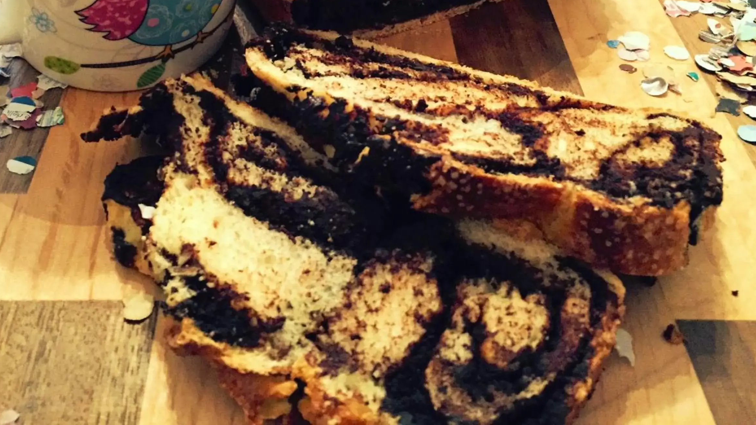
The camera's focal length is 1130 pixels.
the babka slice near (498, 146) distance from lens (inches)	11.5
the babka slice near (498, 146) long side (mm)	123
